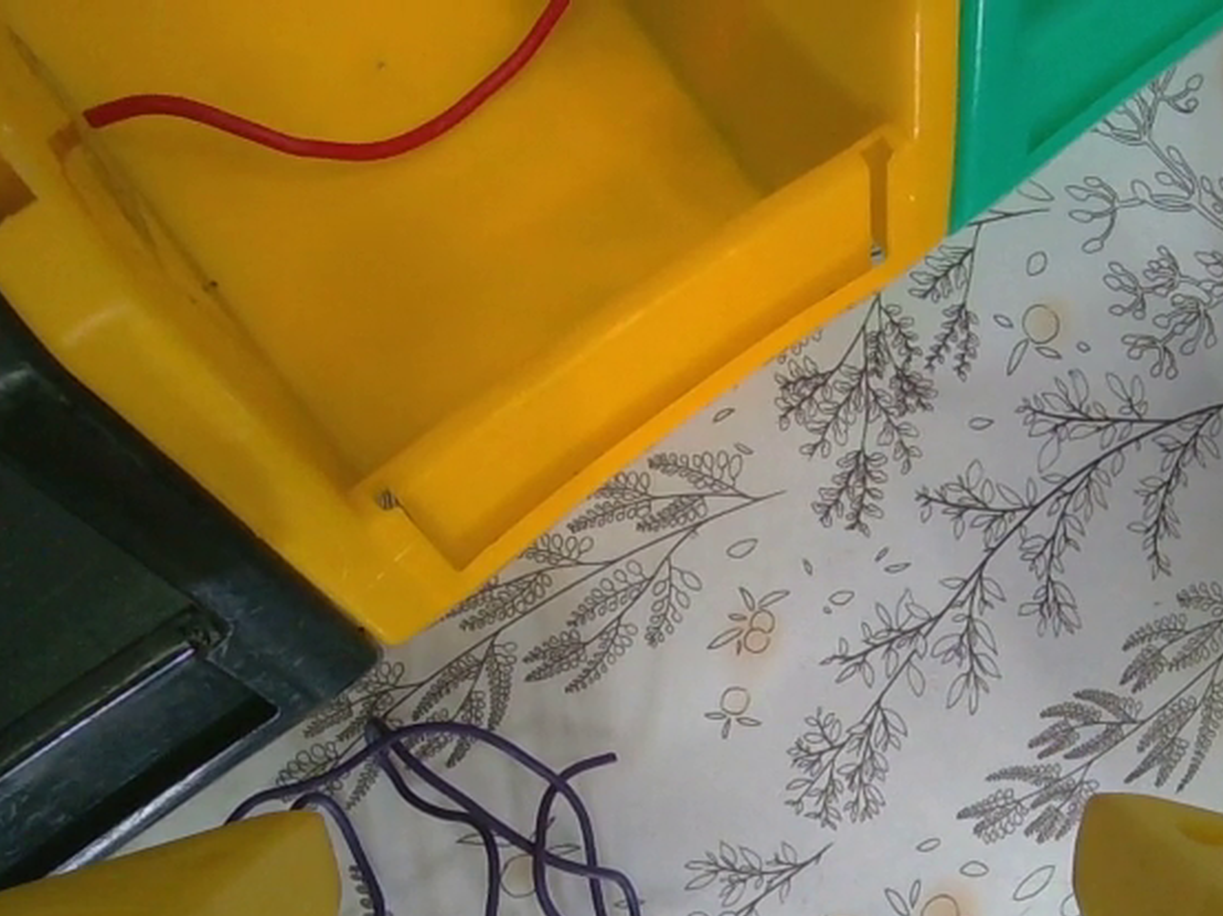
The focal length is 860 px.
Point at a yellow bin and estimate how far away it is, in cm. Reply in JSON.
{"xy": [405, 354], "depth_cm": 15.9}
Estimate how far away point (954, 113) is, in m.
0.134
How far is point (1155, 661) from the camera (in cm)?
19.5
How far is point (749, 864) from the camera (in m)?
0.172
